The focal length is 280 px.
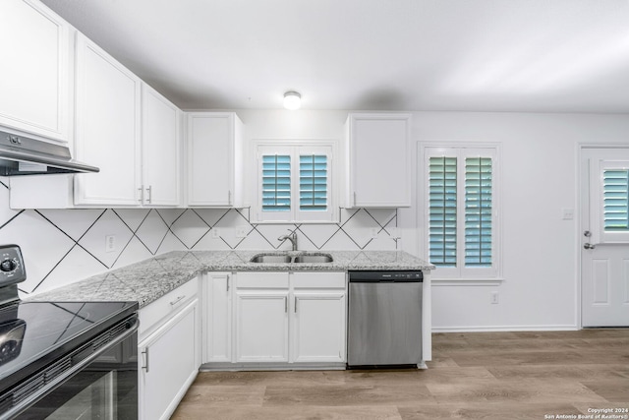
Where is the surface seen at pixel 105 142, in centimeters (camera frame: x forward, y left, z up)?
(155, 114, 37)

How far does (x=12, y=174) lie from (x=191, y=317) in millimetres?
1292

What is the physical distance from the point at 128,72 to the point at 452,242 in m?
3.18

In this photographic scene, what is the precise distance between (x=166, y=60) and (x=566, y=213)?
4115 millimetres

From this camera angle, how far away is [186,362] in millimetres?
1956

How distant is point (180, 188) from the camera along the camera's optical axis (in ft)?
8.17

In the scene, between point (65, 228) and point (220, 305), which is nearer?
point (65, 228)

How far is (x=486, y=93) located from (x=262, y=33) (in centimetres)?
211

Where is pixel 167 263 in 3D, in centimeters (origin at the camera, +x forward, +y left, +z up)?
(233, 121, -44)

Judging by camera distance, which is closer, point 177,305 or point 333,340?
point 177,305

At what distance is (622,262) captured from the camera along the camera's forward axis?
10.2 feet

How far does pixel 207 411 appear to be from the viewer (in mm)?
1854

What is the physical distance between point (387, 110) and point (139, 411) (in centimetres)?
310

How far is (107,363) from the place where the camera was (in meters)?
1.16

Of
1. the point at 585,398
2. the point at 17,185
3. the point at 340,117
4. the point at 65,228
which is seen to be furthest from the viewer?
the point at 340,117

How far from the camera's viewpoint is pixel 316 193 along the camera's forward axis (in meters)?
2.99

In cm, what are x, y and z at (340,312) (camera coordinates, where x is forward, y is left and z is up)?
(227, -21, -82)

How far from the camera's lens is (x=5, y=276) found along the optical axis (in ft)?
4.15

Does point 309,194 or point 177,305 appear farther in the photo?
point 309,194

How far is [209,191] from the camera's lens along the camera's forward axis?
258cm

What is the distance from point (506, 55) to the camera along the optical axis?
1.98 m

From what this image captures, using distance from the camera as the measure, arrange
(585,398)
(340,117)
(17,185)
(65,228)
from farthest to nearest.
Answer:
(340,117), (585,398), (65,228), (17,185)

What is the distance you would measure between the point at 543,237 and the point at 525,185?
606 mm
